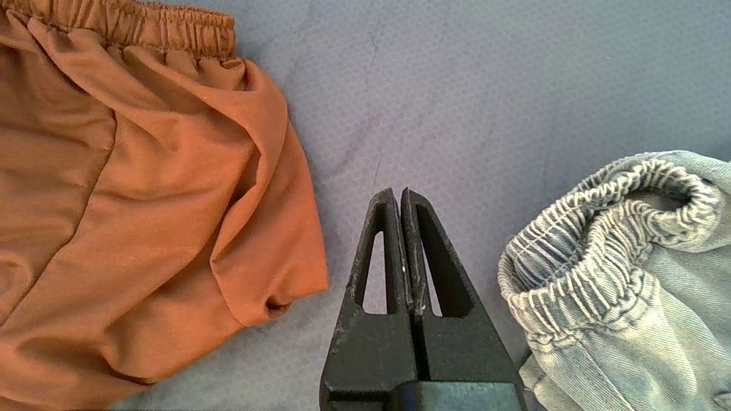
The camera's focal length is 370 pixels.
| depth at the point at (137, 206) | 27.8 centimeters |
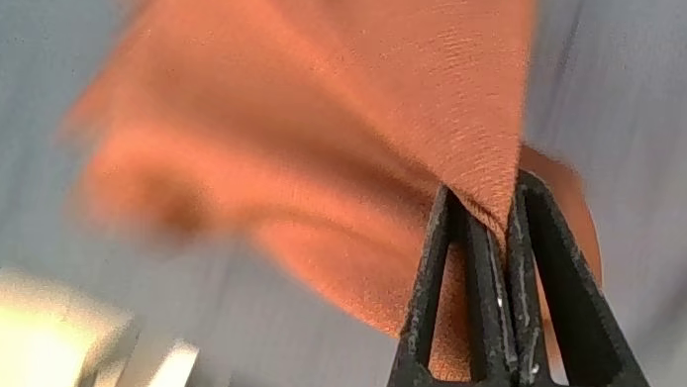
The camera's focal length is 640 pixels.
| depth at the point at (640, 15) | 29.6 centimeters |
